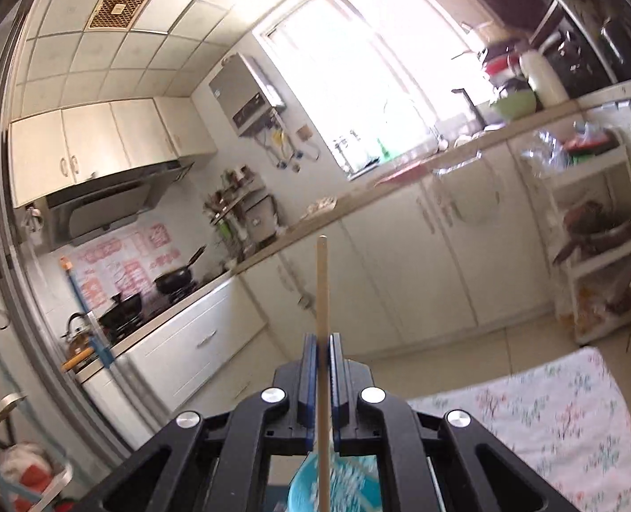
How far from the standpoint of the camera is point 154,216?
1.771 m

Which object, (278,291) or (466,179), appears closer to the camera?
(466,179)

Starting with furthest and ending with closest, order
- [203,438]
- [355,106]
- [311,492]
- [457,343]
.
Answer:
1. [355,106]
2. [457,343]
3. [311,492]
4. [203,438]

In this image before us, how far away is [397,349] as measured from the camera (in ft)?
4.043

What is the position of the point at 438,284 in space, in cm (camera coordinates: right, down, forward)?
(49.6, 11.2, 102.7)

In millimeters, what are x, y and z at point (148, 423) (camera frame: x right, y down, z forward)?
(-414, 399, 481)

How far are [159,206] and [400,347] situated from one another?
190.5 centimetres

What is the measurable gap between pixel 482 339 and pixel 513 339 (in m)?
0.149

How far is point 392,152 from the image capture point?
4.829 ft

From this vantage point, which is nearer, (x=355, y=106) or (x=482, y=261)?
(x=482, y=261)

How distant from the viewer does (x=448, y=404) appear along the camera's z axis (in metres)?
0.358

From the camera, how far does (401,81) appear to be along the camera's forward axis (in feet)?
4.255

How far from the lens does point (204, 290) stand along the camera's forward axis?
1.325m

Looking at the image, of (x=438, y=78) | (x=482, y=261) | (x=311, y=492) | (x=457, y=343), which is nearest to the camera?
(x=311, y=492)

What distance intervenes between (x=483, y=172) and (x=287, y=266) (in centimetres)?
95.5

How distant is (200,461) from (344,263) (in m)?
1.143

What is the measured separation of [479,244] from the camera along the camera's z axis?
88.9 centimetres

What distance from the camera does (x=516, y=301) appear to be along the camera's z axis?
87.9 cm

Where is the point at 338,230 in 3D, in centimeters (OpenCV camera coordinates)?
(9.5, -10.7, 115.1)

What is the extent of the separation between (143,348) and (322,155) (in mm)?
1433

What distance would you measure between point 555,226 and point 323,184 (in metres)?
1.336

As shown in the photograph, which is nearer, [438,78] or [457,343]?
[457,343]

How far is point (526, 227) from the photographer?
30.34 inches
